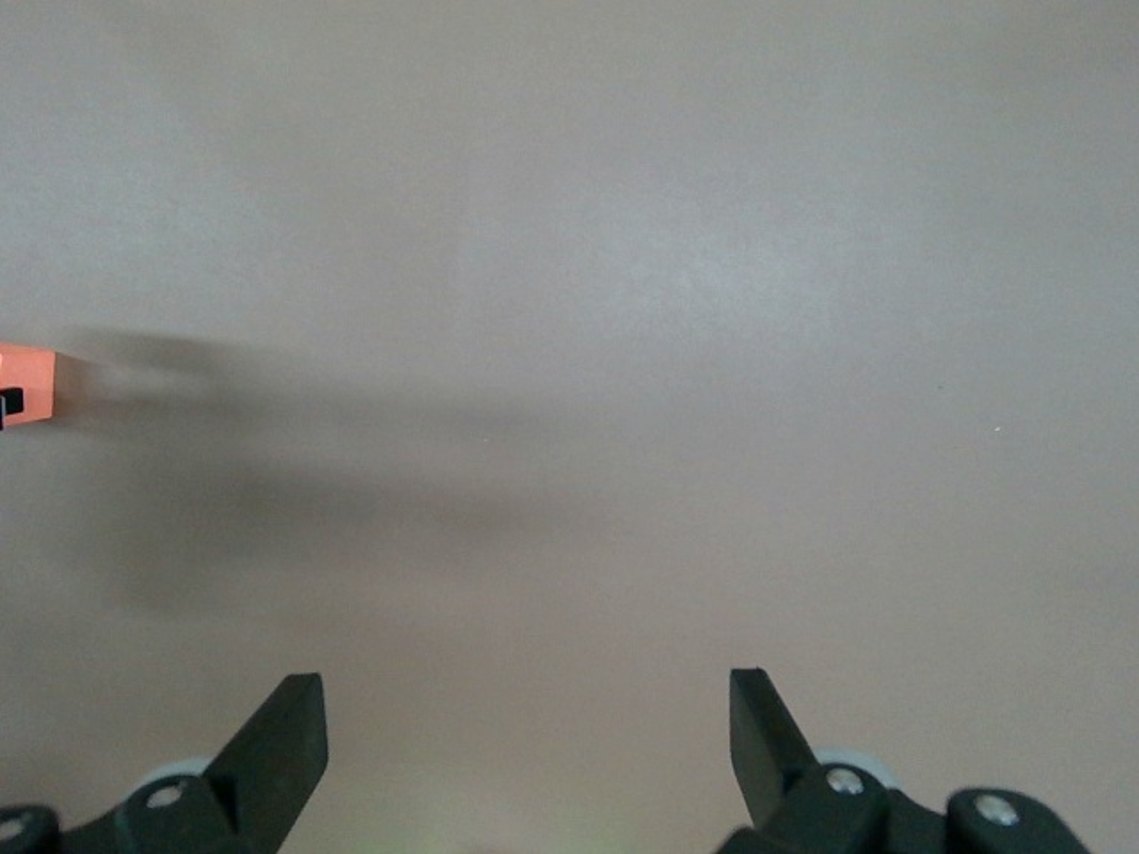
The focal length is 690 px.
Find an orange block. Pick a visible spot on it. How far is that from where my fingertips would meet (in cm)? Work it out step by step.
Where the fingertips would meet: pixel (528, 680), depth ~ 16.4 cm
Orange block: pixel (24, 388), depth ~ 60.0 cm
Forward = object depth - fingertip depth = 60.0 - 16.4 = 43.6 cm
Right of the fingertips ~ -47.3 cm
Down from the fingertips ~ -9.6 cm
Straight-line distance = sqrt(forward**2 + right**2 + down**2) = sqrt(43.6**2 + (-47.3)**2 + (-9.6)**2) = 65.0 cm
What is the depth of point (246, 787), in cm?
11.5
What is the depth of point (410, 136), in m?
0.594
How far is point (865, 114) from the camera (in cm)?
58.0
